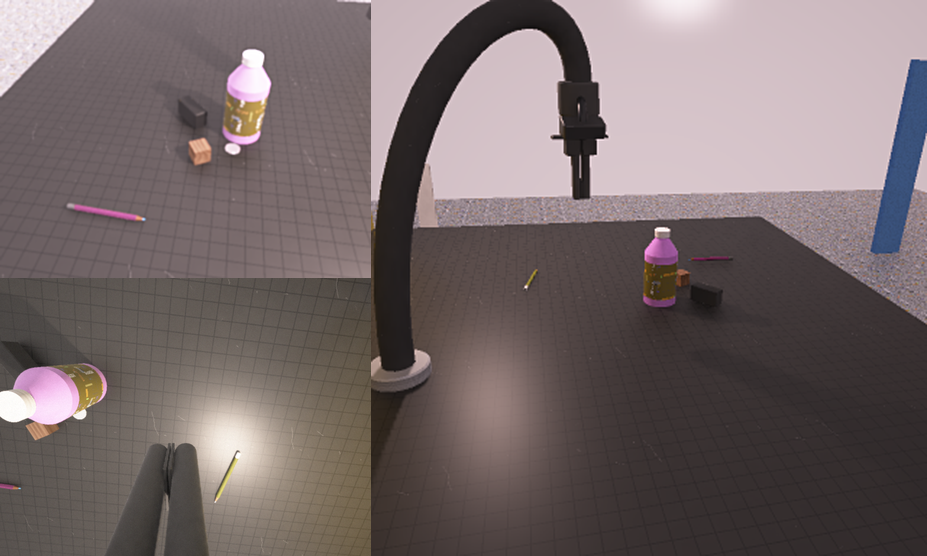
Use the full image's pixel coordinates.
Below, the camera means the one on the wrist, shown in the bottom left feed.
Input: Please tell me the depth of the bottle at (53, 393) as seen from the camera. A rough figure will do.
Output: Somewhere near 221 millimeters.
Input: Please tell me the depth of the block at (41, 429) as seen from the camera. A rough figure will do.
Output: Somewhere near 334 millimeters.
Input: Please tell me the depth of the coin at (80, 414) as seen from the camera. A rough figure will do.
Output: Somewhere near 353 millimeters.
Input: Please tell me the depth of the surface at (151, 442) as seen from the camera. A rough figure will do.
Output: Somewhere near 369 millimeters.
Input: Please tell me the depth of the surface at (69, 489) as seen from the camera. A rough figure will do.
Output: Somewhere near 399 millimeters.
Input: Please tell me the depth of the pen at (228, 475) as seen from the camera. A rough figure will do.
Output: Somewhere near 379 millimeters.
